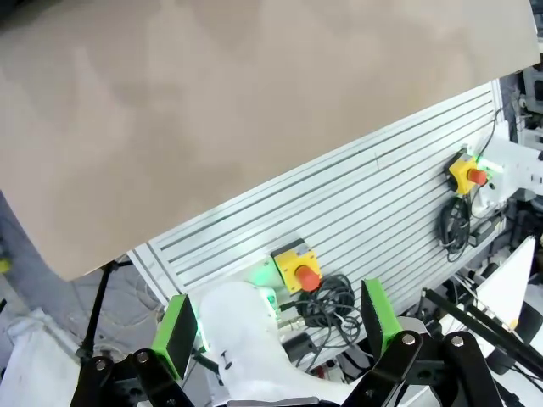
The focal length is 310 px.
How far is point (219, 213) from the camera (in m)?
0.555
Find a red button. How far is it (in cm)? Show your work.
Pixel: (310, 280)
Edges: (302, 265), (314, 289)
Size in the image = sqrt((314 - 302)**2 + (289 - 265)**2) = 27 px
Physical size ~ 5.0 cm
Depth = focal length * physical size / size in the image = 310 * 5.0 / 27 = 57.4 cm
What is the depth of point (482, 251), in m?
2.338
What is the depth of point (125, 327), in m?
1.376
